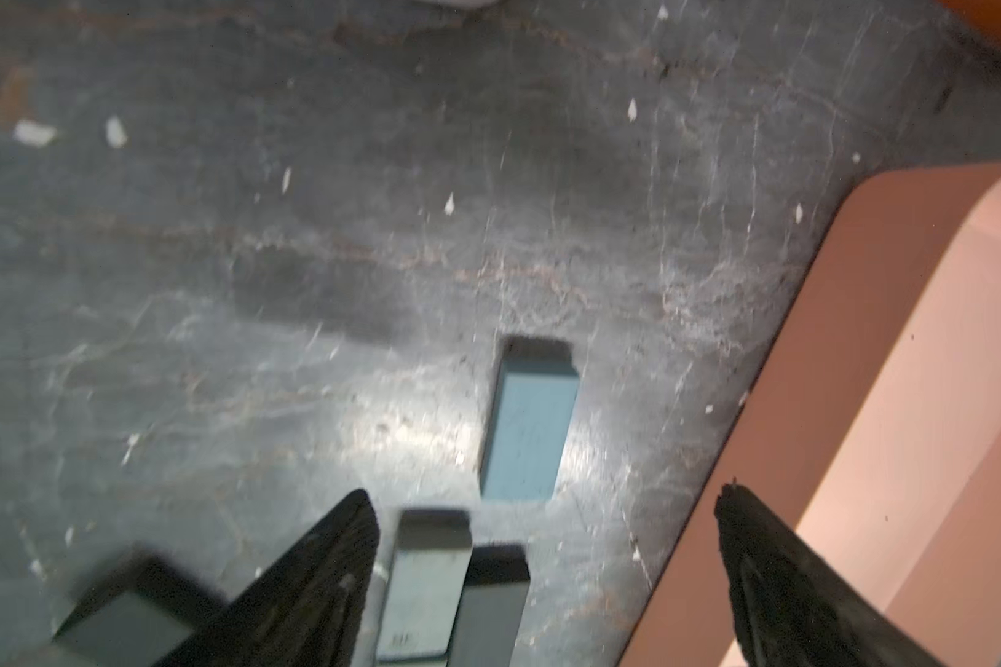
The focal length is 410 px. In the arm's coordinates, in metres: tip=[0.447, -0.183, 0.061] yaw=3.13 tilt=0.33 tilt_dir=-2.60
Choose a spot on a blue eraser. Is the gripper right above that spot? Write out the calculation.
Blue eraser: at (535, 383)
Spot straight below the gripper: (516, 424)
Error right in the image: about 0.006 m
Error up in the image: about 0.013 m
Image right, in the arm's axes = (cos(yaw), sin(yaw)) = (cos(3.13), sin(3.13)) = (-1.000, 0.012)
Image up, in the arm's axes = (-sin(yaw), cos(yaw)) = (-0.012, -1.000)
Move = error right * image right + error up * image up = 0.006 * (-1.000, 0.012) + 0.013 * (-0.012, -1.000) = (-0.006, -0.013) m
New position = tip + move = (0.447, -0.183) + (-0.006, -0.013) = (0.441, -0.196) m
Distance to move = sqrt((-0.006)^2 + (-0.013)^2) = 0.014 m
Lined up (within 0.02 m)? 0.014 < 0.02, so yes
